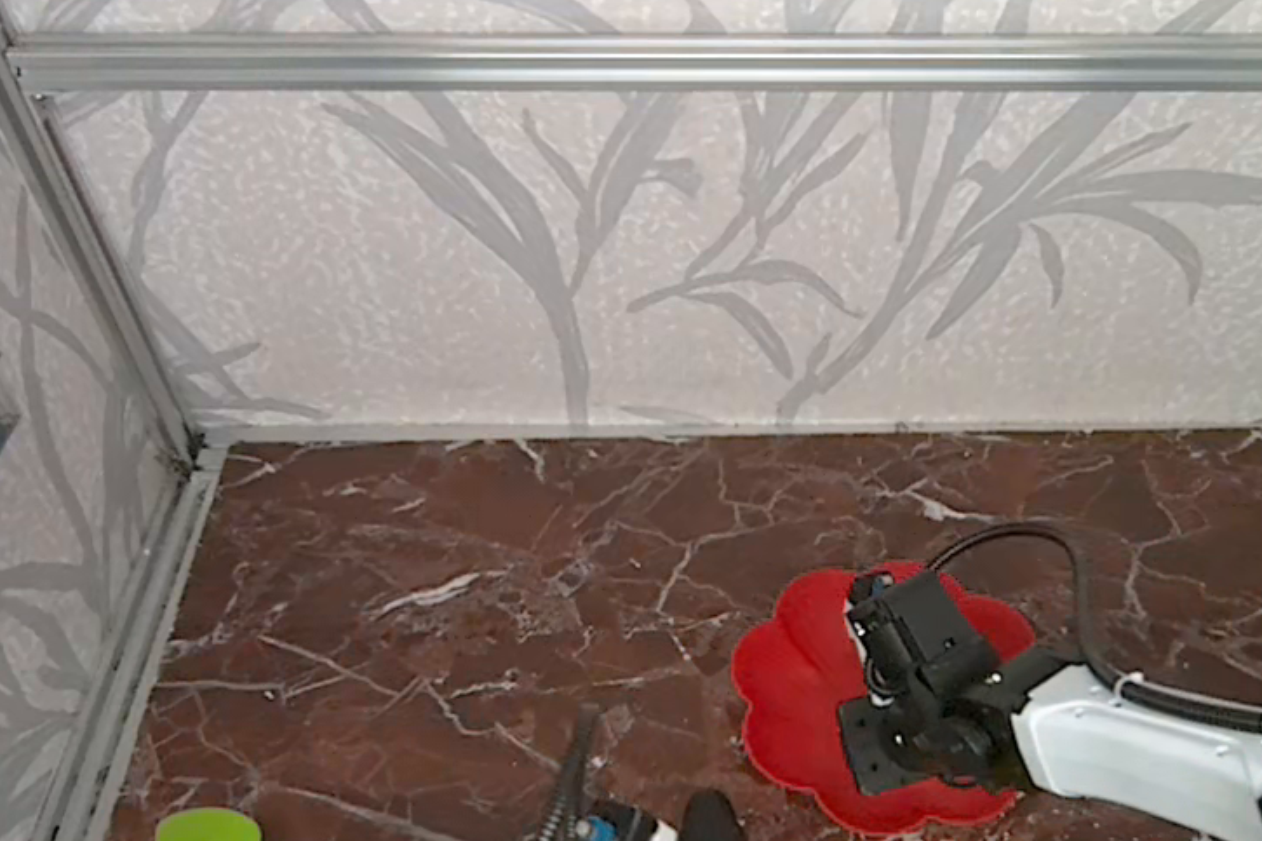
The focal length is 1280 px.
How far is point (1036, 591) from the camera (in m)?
1.12
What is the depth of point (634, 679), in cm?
106.7
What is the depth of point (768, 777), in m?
0.95
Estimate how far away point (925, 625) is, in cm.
77.6
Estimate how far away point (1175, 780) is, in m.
0.61
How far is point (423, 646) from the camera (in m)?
1.09
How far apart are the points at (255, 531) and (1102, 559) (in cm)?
76.8
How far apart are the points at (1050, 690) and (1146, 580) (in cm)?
47.3
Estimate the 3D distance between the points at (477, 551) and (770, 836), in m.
0.38
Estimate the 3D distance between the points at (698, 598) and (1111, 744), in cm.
53.2
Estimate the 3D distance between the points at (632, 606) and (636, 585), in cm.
2.2
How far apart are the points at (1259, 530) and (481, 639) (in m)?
0.71
